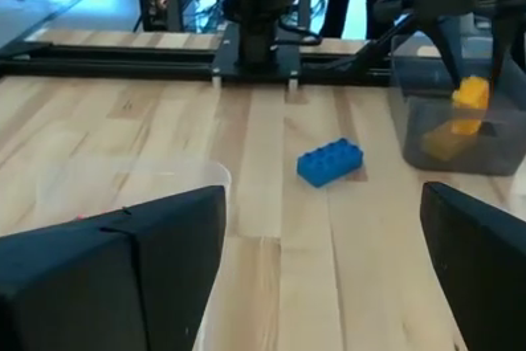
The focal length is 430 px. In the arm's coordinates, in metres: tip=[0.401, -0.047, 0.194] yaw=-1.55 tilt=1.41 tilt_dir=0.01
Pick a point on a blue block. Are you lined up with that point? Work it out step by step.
Blue block: pixel (329, 162)
Going straight down, the gripper lands: below the image
Gap right in the image ≈ 0.044 m
Gap up in the image ≈ 0.278 m
Image right, in the arm's axes = (cos(yaw), sin(yaw)) = (cos(-1.55), sin(-1.55)) = (0.021, -1.000)
Image up, in the arm's axes = (-sin(yaw), cos(yaw)) = (1.000, 0.021)
Move = gap right × image right + gap up × image up = 0.044 × (0.021, -1.000) + 0.278 × (1.000, 0.021) = (0.279, -0.038) m
Goal = tip + move = (0.401, -0.047) + (0.279, -0.038) = (0.680, -0.085) m
Distance to move = √(0.279² + (-0.038)²) = 0.282 m
Lined up (within 0.02 m)? 0.282 ≥ 0.02, so no
